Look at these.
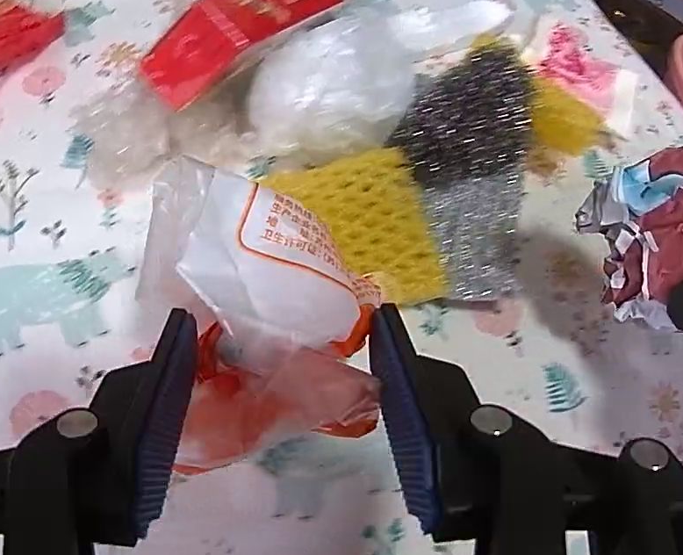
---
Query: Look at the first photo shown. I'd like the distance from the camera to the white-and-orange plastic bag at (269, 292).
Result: 0.116 meters
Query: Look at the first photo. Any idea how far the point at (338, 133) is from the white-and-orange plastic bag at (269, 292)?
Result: 0.110 meters
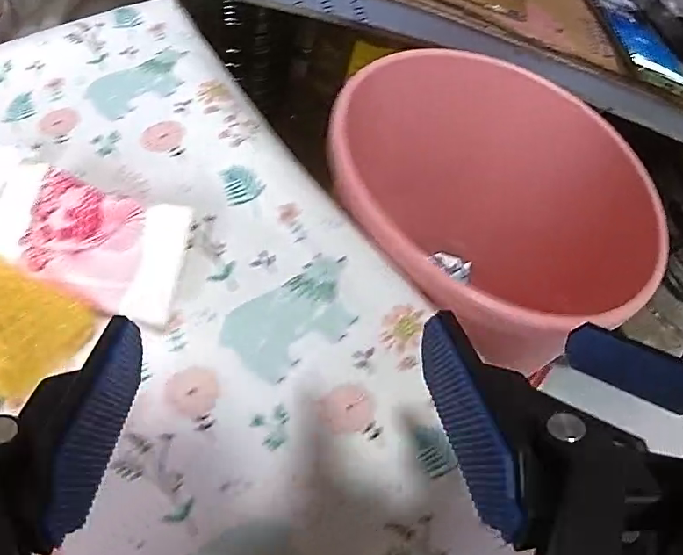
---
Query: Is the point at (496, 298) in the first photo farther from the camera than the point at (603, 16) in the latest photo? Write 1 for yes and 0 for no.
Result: 0
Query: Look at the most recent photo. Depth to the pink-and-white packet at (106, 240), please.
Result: 0.205 meters
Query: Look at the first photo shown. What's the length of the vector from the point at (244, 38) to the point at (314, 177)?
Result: 0.064 meters
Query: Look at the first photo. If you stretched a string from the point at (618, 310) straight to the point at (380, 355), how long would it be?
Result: 0.120 meters
